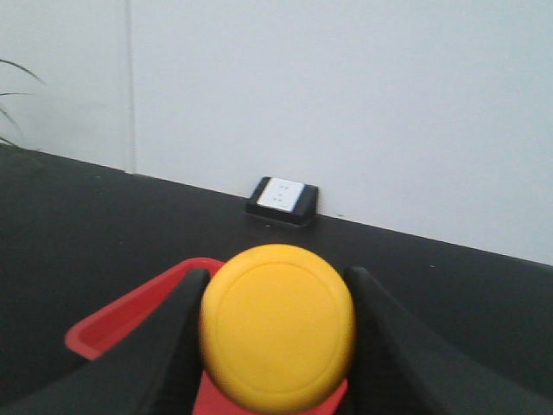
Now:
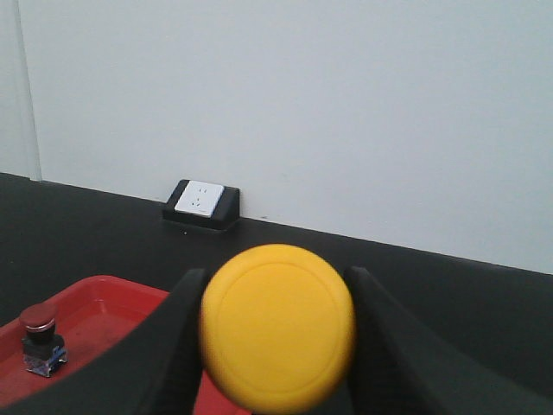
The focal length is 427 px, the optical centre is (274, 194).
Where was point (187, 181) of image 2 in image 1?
[269, 178]
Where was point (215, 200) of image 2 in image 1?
[296, 196]
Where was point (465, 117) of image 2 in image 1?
out of view
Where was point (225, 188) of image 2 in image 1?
[306, 185]
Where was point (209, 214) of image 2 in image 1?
[290, 210]
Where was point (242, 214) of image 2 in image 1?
[319, 211]
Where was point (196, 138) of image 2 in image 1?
[279, 139]
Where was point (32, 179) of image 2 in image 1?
[127, 172]
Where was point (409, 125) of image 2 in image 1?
[494, 130]
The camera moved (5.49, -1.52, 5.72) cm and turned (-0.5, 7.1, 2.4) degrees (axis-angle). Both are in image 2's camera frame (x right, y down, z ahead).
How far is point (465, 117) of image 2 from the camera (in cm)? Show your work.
Same point in image 1: out of view, so can't triangulate
Estimated depth ~ 76.4 cm
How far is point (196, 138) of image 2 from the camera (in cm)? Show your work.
Same point in image 1: (279, 139)
Lens distortion: small
Without the rotation = (279, 139) rotated by (0.5, -7.1, -2.4) degrees = (223, 136)
Parallax in x = 223 - 196 = 27 px
Pixels from centre = 223 - 274 = -51 px
Depth = (focal length * move right - pixels from centre * move ahead) / parallax = (427 * 5.49 - (-51) * 5.72) / 27 = (2344.23 - (-291.72)) / 27 = 2635.95 / 27 = 97.6 cm
